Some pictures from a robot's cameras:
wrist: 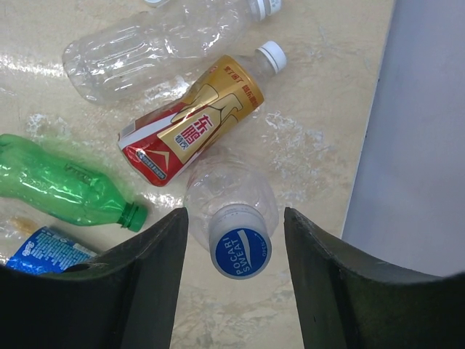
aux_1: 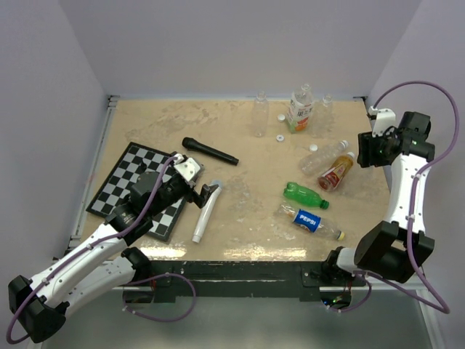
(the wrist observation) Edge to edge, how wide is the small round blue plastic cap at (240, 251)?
29 mm
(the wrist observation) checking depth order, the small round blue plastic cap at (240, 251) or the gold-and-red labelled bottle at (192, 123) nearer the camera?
the small round blue plastic cap
